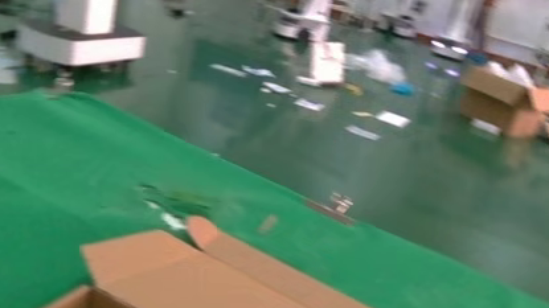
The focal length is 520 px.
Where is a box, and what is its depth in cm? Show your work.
Position in the image: (515, 107)
Opposite edges: (501, 128), (516, 82)
Span in pixels = √((516 - 501)² + (128 - 82)²) = 48 px
Actual span ≈ 34.0 cm
Distance from the camera = focal length · actual span / span in pixels = 520 · 34.0 / 48 = 368.3 cm
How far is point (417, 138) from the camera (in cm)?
336.1
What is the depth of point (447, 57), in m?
5.348
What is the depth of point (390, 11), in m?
5.757
